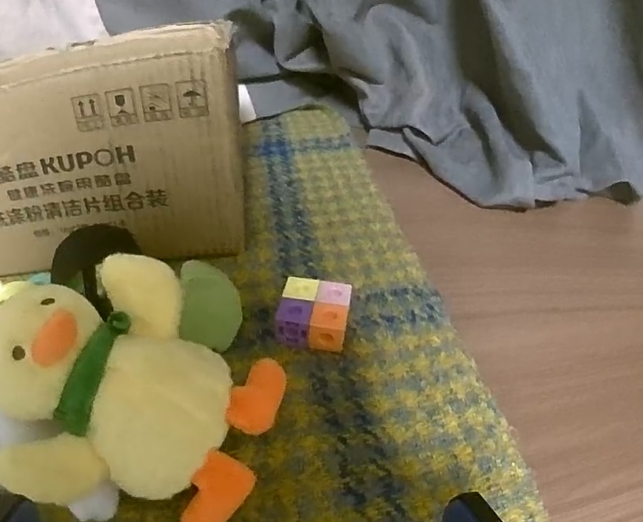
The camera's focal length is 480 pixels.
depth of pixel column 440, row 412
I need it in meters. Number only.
0.238

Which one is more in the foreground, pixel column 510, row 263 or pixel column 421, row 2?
pixel column 510, row 263

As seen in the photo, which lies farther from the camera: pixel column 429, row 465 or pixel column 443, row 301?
pixel column 443, row 301

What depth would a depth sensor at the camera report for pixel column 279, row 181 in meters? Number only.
0.437

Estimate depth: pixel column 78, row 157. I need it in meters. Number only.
0.275

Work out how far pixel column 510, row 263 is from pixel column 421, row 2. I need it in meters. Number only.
0.311

